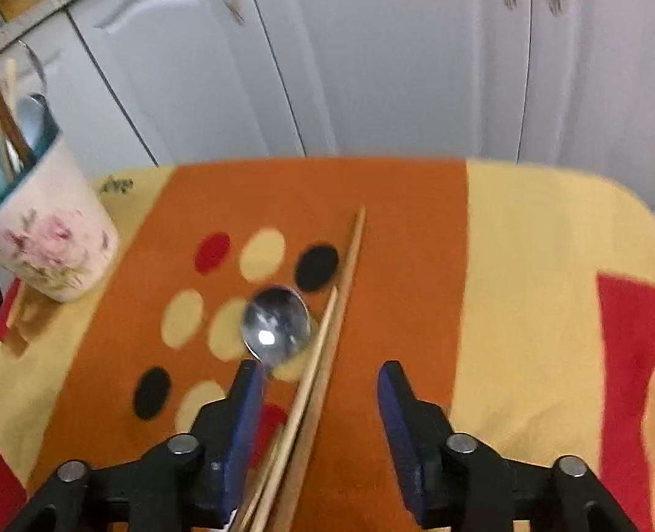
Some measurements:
From this vantage point, how far off is the cabinets at (401, 43)? Roughly is fine.
approximately 0.53 m
From this vantage point, how far off is the spoon at (276, 324)? Roughly is fine.
approximately 0.19 m
From this vantage point, how far off is the mat at (542, 270)? Roughly is fine.
approximately 0.20 m
From this vantage point, how far off is pixel (264, 165)? Roughly is fine.
approximately 0.31 m
From this vantage point, how far off is the cup at (42, 233)? Roughly is fine.
approximately 0.21 m
